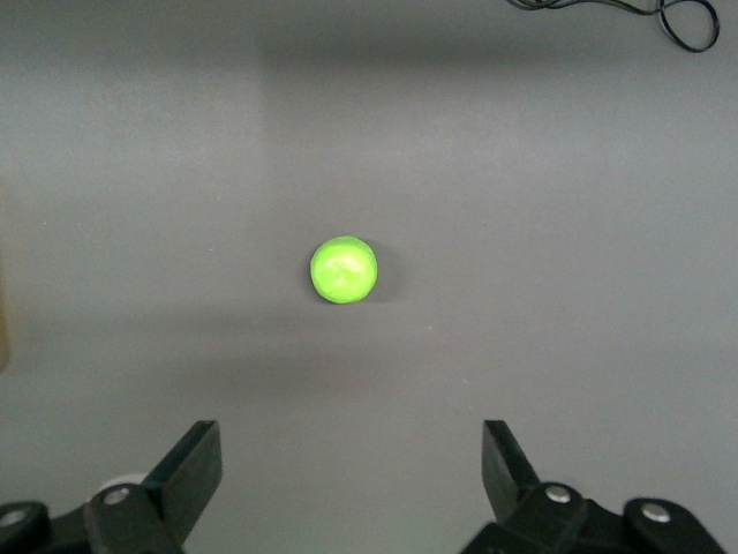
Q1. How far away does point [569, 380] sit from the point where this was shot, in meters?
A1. 0.589 m

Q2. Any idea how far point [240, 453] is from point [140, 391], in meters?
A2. 0.157 m

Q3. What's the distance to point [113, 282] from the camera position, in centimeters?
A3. 56.4 cm

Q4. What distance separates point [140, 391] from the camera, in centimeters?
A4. 59.0 cm

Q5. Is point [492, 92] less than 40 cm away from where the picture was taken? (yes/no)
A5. No

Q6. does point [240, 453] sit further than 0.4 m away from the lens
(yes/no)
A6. Yes

